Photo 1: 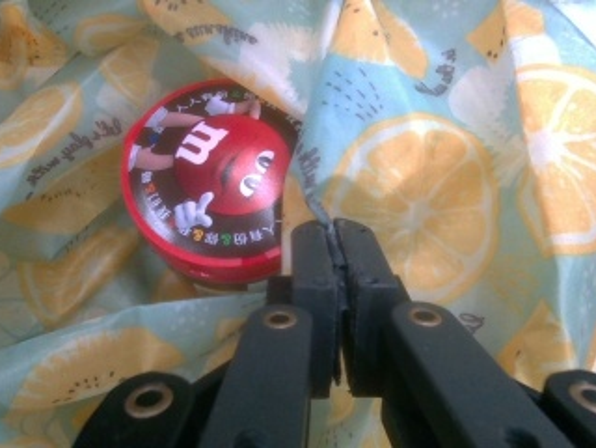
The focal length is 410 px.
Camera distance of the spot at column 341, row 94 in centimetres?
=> 9.6 centimetres.
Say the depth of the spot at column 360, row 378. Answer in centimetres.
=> 7.5 centimetres.
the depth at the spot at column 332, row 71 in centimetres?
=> 9.7 centimetres.
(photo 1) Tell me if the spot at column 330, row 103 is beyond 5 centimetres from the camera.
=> Yes.
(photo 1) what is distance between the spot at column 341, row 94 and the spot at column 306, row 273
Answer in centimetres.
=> 4.5 centimetres.
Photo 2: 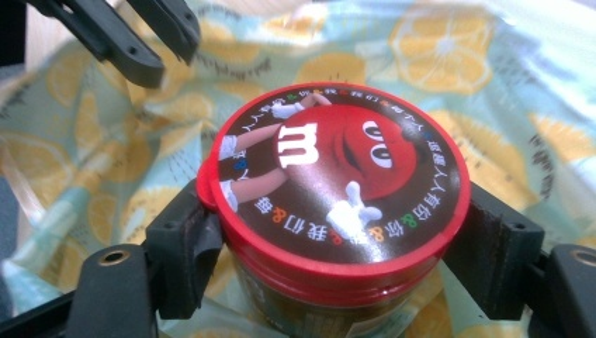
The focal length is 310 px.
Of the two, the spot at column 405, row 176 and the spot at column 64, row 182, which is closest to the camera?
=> The spot at column 405, row 176.
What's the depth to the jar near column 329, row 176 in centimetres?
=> 7.3 centimetres.
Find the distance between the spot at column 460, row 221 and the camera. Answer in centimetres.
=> 6.7 centimetres.
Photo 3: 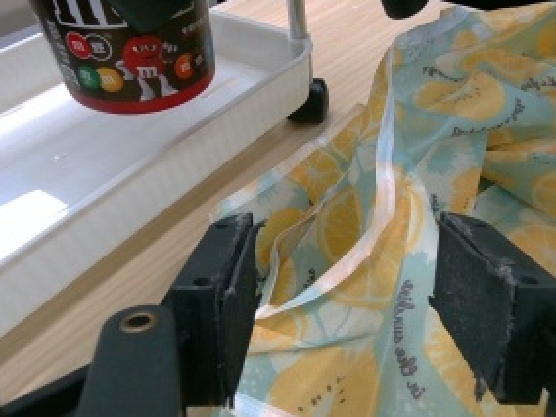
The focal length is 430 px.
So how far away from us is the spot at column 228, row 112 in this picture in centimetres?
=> 24.5 centimetres.
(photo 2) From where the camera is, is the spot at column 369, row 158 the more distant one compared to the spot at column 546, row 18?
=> No.
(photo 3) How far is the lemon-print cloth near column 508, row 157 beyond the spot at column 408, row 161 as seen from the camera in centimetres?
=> 8.6 centimetres.
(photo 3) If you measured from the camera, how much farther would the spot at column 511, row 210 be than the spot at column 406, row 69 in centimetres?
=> 4.4 centimetres.
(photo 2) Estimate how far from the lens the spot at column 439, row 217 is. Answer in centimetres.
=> 6.7 centimetres.
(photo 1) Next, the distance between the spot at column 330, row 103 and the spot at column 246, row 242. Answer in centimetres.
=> 3.9 centimetres.
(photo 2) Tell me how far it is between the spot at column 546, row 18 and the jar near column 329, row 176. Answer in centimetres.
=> 35.3 centimetres.
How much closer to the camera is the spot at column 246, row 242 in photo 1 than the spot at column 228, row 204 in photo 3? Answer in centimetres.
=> 11.4 centimetres.
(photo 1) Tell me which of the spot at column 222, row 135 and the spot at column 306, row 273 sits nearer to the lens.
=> The spot at column 306, row 273.
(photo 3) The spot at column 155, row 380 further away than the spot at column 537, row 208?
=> No.
